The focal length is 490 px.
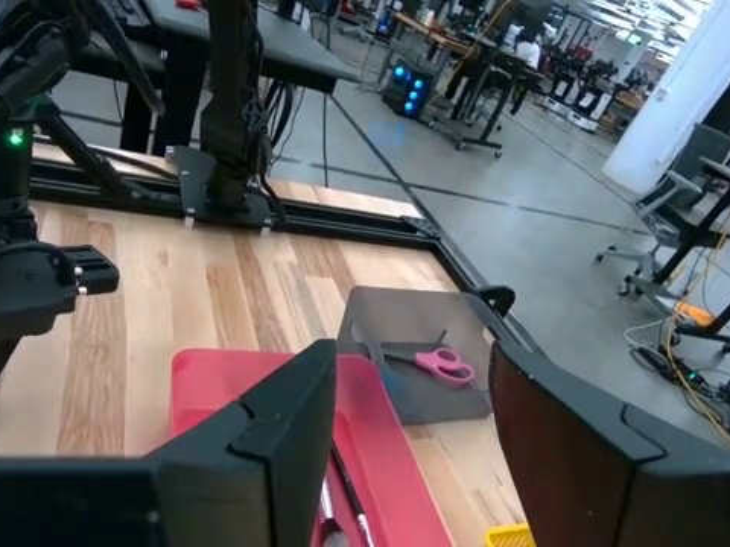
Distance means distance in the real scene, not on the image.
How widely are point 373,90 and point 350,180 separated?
2746 millimetres

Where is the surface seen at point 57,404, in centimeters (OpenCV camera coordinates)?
(-24.9, 10.6, 39.9)

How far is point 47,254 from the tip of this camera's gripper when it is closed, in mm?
308

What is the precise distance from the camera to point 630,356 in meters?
2.827

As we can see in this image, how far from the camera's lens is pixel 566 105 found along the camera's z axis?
19.770 feet

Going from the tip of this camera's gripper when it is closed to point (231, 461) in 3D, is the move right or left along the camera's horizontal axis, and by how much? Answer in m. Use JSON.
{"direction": "left", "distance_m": 0.027}

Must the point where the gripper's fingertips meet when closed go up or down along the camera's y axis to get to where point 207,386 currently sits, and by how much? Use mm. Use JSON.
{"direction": "down", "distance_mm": 79}

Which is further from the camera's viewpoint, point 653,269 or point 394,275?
point 653,269

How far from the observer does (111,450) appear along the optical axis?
385mm

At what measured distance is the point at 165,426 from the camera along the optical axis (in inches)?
16.51

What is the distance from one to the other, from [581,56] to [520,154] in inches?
51.88

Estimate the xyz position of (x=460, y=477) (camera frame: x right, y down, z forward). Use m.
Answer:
(0.095, 0.204, 0.490)

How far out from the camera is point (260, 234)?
72.1 centimetres

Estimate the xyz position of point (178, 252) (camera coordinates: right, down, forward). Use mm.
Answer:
(-232, -26, 619)

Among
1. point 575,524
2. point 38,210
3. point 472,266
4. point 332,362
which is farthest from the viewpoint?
point 472,266

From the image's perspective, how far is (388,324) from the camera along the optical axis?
0.605 metres

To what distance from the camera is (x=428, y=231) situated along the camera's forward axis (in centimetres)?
90.1

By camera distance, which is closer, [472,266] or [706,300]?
[472,266]

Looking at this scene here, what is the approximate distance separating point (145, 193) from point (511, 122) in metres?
6.565

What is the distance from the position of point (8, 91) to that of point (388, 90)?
5.530 m

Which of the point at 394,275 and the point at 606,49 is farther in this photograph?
the point at 606,49

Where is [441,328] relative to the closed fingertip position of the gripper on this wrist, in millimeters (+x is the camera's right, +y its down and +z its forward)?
(89, 53, 539)

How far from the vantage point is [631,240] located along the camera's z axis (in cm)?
460.1

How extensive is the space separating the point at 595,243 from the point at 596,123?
2.555 m

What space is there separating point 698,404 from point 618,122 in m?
4.385

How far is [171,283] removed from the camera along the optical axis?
1.864ft

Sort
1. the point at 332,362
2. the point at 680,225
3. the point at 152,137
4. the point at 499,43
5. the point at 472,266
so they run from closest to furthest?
the point at 332,362
the point at 152,137
the point at 472,266
the point at 680,225
the point at 499,43
